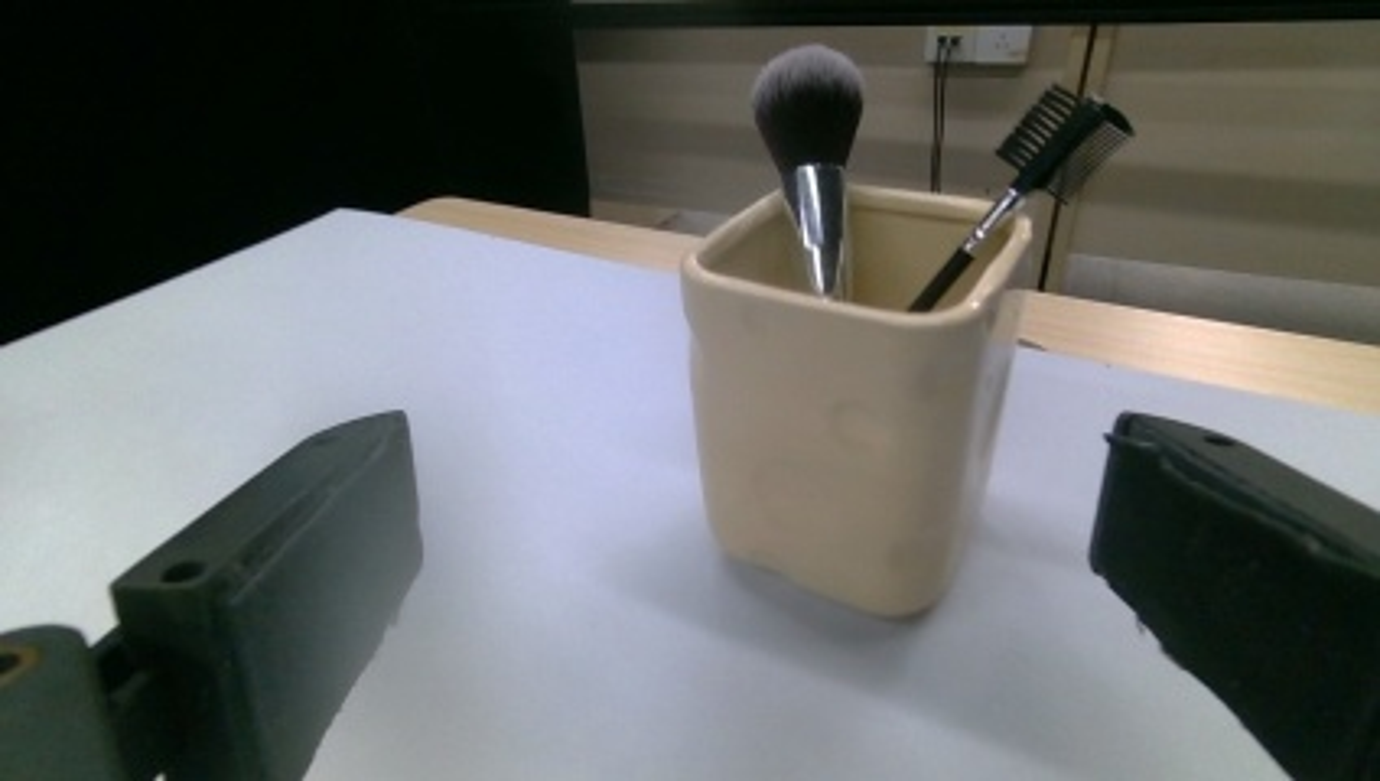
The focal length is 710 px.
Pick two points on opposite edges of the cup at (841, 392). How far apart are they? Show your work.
True size ≈ 12.8 cm
Edges: (820, 589), (863, 188)
Apparent size = √((863 - 820)² + (589 - 188)²) = 403 px
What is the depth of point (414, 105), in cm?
127.1
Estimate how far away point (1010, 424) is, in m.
0.291
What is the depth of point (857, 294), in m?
0.243
